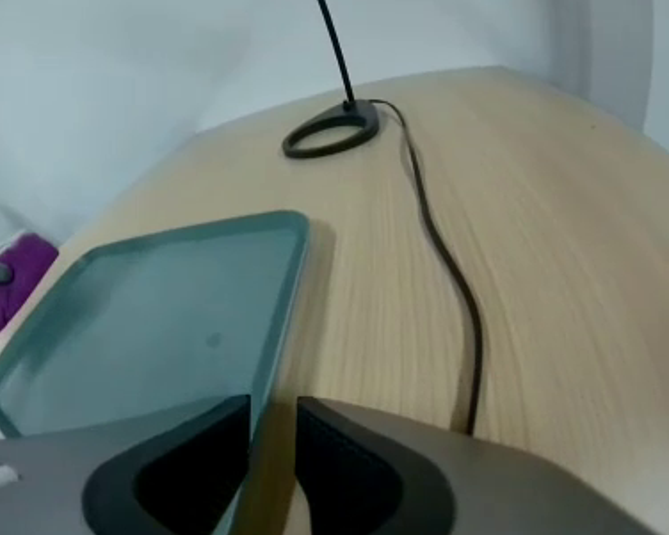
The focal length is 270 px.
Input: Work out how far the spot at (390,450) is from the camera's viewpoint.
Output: 0.065 meters.
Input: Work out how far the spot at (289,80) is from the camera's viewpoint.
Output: 0.659 meters.
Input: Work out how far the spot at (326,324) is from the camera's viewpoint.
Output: 0.146 meters.
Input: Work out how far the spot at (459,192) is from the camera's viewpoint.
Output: 0.207 meters.
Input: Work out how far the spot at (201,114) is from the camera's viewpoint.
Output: 0.715 meters.
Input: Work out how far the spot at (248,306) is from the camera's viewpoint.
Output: 0.162 meters.
